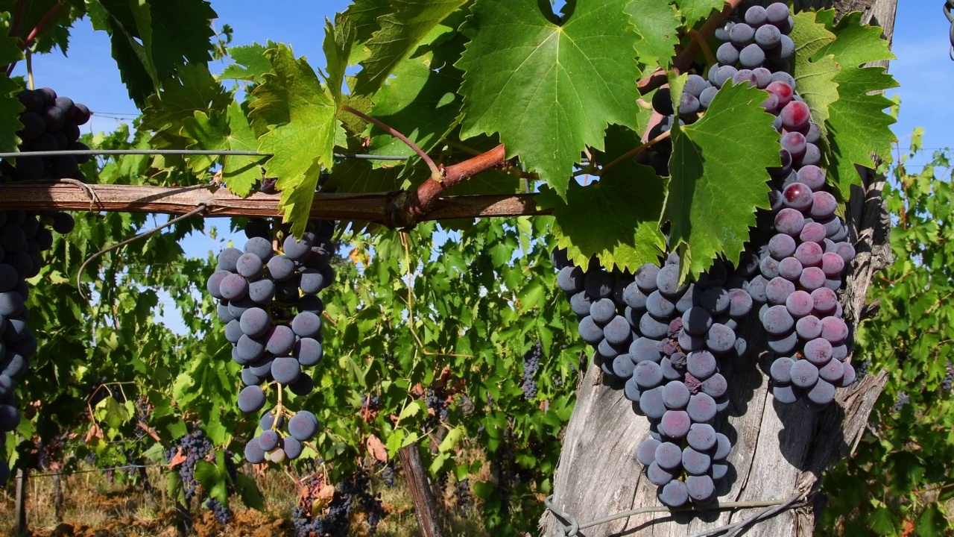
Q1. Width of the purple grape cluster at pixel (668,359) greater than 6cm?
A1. Yes.

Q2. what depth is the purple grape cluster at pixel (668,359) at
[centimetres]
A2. 55.9cm.

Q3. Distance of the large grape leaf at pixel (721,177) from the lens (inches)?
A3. 20.2in.

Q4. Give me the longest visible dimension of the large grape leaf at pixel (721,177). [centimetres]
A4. 10.5cm.

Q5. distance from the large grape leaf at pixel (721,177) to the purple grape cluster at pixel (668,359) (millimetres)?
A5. 112mm.

